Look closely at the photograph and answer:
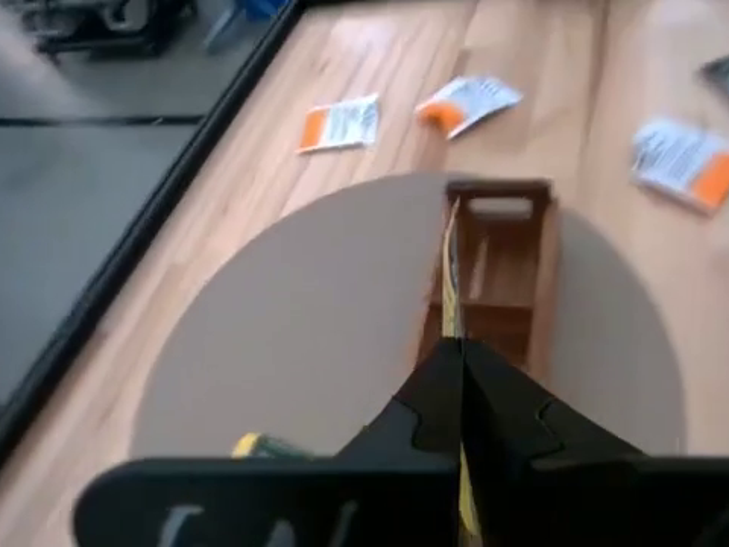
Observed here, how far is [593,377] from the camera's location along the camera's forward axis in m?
0.286

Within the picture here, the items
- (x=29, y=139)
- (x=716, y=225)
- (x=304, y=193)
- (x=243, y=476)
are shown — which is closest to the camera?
(x=243, y=476)

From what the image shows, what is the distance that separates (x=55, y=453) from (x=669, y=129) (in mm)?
537

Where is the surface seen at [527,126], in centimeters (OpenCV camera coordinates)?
(14.4, -12.9, 42.2)

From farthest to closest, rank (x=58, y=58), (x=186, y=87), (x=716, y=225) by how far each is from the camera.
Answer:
(x=58, y=58)
(x=186, y=87)
(x=716, y=225)

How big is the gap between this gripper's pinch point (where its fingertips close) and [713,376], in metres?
0.240

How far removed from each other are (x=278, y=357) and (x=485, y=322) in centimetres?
16.0

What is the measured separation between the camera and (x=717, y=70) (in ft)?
1.248

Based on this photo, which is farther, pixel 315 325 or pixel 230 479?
pixel 315 325

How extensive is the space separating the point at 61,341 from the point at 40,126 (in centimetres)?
295.9

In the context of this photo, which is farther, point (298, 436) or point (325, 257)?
point (325, 257)

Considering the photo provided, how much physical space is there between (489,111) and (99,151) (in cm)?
251.0

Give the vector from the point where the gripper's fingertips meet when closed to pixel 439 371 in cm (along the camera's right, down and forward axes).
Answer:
(-0.8, -0.3, -2.3)

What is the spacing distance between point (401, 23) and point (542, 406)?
605 mm

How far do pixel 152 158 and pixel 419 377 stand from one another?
2471 millimetres

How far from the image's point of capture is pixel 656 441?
25.5cm

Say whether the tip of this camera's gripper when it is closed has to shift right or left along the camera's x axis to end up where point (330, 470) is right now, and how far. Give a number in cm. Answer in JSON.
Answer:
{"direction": "left", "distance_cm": 2.4}

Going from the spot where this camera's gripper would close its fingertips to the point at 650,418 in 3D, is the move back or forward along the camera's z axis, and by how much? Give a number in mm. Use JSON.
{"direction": "forward", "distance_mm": 155}

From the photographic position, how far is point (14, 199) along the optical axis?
249.0 cm

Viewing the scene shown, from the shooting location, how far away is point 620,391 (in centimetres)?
27.6

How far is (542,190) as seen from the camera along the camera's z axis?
0.299m

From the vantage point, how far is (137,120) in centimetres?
253.8

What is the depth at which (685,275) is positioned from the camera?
300 mm

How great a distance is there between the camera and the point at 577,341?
30.2 cm

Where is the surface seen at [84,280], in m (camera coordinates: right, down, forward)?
(-1.057, 0.027, 1.975)

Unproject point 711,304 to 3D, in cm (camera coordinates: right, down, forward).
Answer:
(21.7, 1.9, 28.4)

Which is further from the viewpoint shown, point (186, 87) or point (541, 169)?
point (186, 87)
